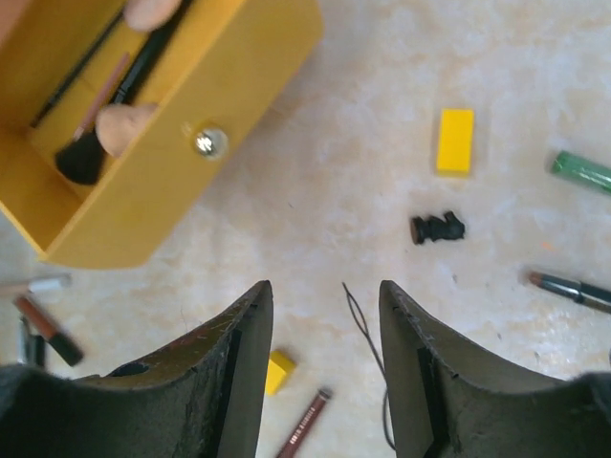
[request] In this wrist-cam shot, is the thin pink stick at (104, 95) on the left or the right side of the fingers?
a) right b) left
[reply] b
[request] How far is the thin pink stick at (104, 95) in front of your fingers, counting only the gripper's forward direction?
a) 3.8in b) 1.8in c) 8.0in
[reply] c
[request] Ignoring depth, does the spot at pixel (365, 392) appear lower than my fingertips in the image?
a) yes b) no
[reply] a
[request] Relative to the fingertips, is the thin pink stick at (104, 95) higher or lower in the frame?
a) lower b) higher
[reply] b
